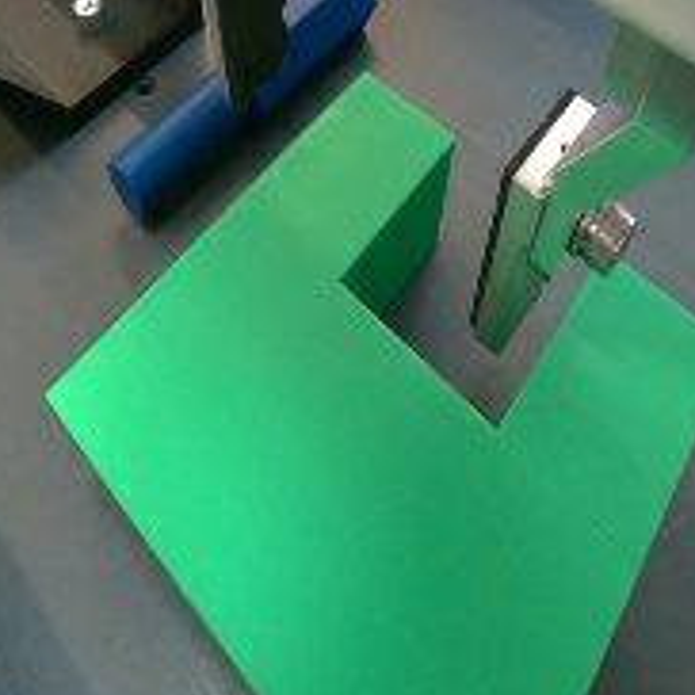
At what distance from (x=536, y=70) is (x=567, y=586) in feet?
0.48

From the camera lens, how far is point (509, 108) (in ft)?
0.64

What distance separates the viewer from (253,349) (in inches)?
4.77

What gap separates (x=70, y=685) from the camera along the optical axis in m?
0.12

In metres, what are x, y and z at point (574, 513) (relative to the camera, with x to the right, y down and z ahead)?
(0.041, 0.022, 0.109)

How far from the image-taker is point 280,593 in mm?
102

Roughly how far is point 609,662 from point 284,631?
71 mm

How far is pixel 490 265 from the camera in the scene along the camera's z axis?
0.422 ft

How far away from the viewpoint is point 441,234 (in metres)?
0.17

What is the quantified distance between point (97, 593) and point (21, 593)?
0.02 meters

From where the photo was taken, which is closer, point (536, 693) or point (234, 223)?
point (536, 693)

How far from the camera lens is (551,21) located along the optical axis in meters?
0.22

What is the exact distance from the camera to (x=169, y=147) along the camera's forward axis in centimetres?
16.4

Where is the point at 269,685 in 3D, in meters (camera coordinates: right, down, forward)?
(-0.012, 0.040, 0.096)

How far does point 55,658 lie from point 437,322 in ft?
0.35

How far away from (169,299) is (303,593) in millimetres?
55

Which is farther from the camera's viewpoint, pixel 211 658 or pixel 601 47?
pixel 601 47

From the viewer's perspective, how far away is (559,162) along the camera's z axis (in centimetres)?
11.0

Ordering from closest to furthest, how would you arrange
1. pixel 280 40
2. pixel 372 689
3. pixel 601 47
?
pixel 372 689 < pixel 280 40 < pixel 601 47

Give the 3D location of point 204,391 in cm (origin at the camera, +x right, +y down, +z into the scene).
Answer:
(-2.8, 0.6, 11.7)

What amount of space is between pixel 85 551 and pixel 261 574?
0.05 m

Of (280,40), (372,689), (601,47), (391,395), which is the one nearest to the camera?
(372,689)

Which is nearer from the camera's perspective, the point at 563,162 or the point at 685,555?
the point at 563,162
